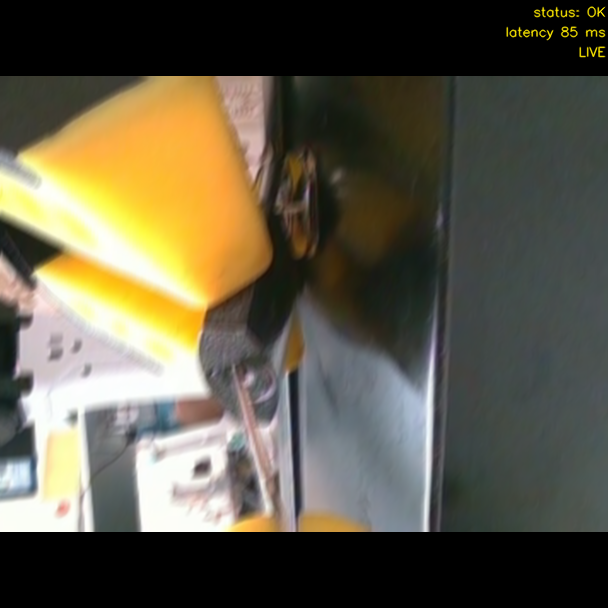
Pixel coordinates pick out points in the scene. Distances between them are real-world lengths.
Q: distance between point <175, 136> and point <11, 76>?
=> 1.3 inches
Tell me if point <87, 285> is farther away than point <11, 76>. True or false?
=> true
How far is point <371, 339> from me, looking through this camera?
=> 4.5 inches
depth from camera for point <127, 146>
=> 4.0 inches
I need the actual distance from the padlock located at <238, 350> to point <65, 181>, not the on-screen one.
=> 1.5 inches
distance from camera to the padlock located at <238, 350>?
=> 4.2 inches
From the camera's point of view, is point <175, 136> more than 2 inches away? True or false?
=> true
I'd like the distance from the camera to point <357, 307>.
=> 4.6 inches
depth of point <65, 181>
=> 3.9 inches
